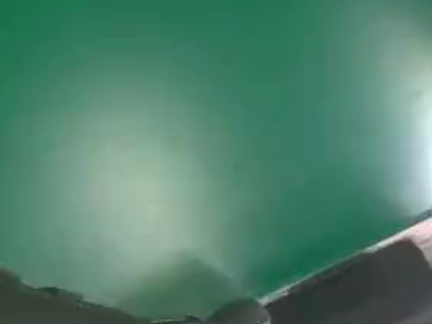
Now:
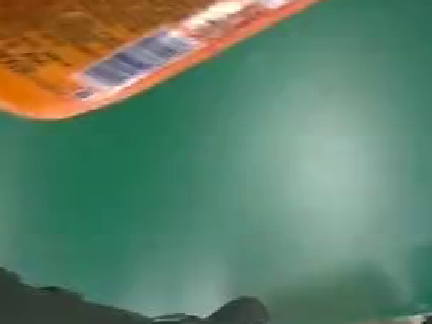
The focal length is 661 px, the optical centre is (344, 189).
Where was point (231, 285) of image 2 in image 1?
hidden
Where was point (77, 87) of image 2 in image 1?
out of view
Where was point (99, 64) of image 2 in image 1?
out of view
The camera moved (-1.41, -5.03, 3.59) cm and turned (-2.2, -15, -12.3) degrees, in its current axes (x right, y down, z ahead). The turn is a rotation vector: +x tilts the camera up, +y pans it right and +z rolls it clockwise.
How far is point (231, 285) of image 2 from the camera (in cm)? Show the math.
Match in image 1: hidden, so can't triangulate
Estimated depth ≈ 68.8 cm
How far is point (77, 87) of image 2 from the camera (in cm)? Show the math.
Match in image 1: out of view, so can't triangulate
Estimated depth ≈ 17.9 cm
